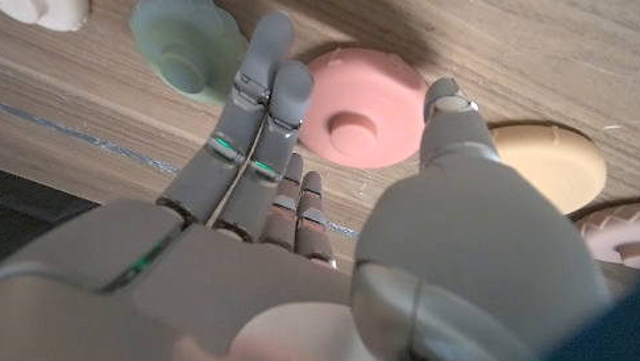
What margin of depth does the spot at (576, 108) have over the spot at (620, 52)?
About 2.6 cm.
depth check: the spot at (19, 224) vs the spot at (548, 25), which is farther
The spot at (19, 224).
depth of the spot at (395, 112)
About 15.3 cm.
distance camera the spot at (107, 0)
About 15.1 cm.
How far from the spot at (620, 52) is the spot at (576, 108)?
About 3.1 cm.
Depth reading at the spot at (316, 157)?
About 23.4 cm.
